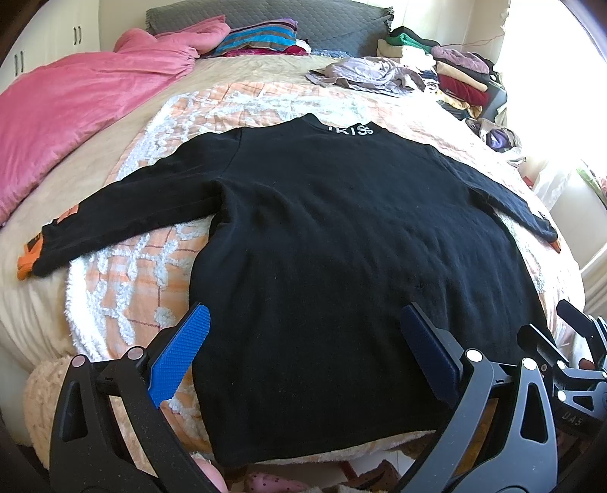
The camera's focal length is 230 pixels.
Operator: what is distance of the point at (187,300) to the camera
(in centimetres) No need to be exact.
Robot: 17
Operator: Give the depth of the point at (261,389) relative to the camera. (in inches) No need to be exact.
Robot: 5
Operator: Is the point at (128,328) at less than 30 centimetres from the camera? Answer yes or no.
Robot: Yes
